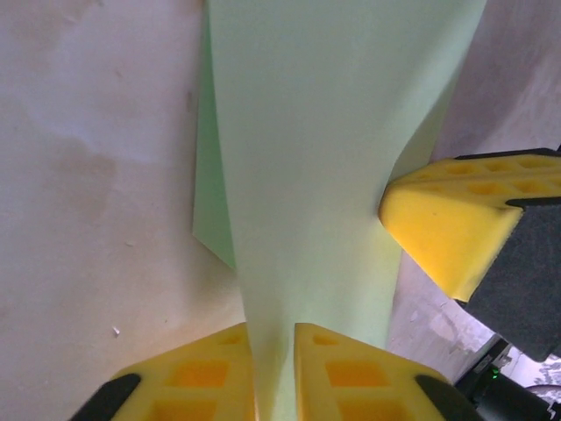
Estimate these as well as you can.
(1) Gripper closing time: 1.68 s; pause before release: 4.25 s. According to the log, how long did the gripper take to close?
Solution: The gripper took 1.68 s to close.
(2) What depth does the camera see pixel <316, 189> at? Roughly is fine. Tell me briefly.
Solution: It's 4 inches away.
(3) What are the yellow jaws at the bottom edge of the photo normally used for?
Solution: They are normally used for gripping and holding objects.
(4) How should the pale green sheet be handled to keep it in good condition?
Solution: Hold it gently by its edges so that it does not crease or tear.
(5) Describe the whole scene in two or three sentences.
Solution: A pale green sheet that looks like paper is bent or folded over a light, stained surface. Two yellow gripper fingers reach in from the bottom edge, and another yellow and black piece touches the sheet from the right.
(6) Tell me the distance from the camera to the paper at <306, 132>. Roughly is fine. Tell me briefly.
Solution: Estimated at 3 inches.
